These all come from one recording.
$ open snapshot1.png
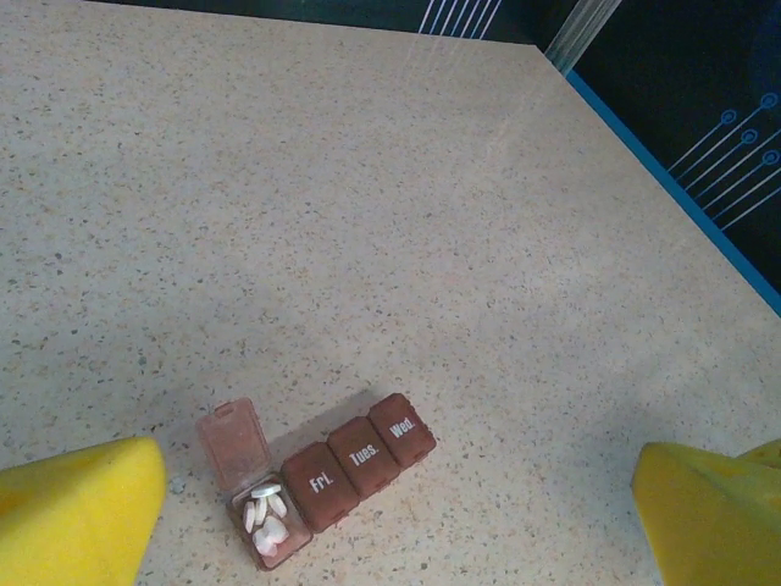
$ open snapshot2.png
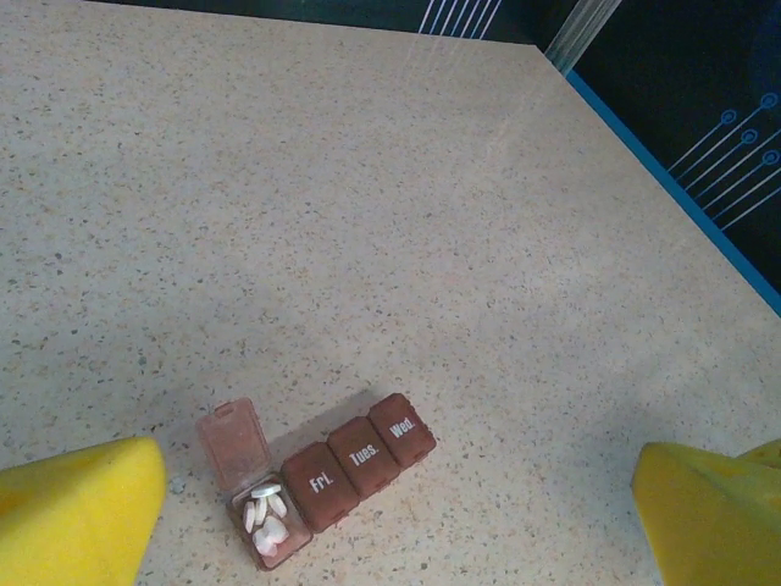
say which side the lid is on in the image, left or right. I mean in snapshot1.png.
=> left
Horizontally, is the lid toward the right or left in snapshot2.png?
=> left
